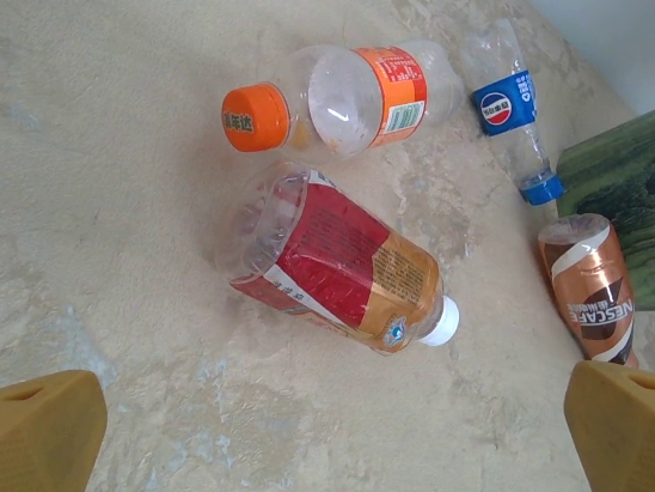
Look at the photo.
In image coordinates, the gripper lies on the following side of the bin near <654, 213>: left.
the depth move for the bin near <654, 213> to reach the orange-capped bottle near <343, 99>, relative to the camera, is closer
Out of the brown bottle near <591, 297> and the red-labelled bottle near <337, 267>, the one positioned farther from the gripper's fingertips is the brown bottle.
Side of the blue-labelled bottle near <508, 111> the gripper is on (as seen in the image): left
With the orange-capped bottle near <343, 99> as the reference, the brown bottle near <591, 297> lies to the right in the picture.
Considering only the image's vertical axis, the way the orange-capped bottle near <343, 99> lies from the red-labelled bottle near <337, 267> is up.
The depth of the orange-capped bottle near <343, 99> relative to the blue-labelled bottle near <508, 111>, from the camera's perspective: closer.
